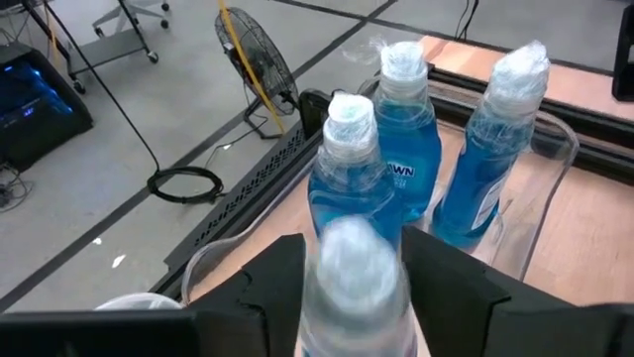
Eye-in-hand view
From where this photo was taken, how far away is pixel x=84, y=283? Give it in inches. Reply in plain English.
In camera coordinates, pixel x=84, y=283 has a depth of 50.1 in.
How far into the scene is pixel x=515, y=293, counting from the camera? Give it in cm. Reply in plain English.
The range from the camera to pixel x=515, y=293 is 6.1 cm.
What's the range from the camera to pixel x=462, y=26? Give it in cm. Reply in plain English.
From where the picture was taken, pixel x=462, y=26 is about 219.2 cm away.
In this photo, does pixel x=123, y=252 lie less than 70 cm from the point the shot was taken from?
no
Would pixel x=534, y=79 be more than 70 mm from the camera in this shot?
yes
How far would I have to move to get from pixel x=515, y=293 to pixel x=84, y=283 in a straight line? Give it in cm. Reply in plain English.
Going straight from pixel x=515, y=293 to pixel x=84, y=283 covers 160.4 cm.
